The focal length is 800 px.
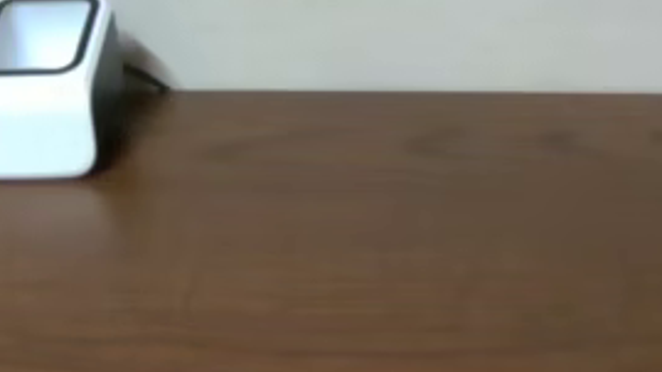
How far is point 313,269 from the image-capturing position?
0.412 meters

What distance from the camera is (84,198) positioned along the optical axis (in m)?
0.488

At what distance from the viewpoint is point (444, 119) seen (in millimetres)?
562

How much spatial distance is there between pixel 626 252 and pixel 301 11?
301mm

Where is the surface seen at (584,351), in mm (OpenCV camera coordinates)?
(113, 74, 350)

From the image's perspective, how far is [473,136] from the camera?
53.7cm

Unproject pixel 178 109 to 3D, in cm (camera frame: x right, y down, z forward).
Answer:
(-11.2, -5.6, 59.7)

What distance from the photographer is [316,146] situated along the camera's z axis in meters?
0.535

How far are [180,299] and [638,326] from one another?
21.9 cm

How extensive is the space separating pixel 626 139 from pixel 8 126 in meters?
0.394

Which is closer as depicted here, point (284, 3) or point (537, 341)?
point (537, 341)

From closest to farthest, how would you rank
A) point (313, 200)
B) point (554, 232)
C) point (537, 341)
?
point (537, 341) < point (554, 232) < point (313, 200)

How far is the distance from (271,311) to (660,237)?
21.3 cm

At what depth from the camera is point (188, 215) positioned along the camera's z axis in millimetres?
465

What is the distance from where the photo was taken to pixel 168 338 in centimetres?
37.0

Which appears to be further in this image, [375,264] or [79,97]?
[79,97]

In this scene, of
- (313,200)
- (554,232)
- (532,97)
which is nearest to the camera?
(554,232)

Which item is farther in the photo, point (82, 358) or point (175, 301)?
point (175, 301)

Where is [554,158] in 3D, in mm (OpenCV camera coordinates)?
(144, -17, 507)

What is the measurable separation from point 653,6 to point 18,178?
17.71 inches

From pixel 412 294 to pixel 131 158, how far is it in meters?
0.233

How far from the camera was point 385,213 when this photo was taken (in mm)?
458

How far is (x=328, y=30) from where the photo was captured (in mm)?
600
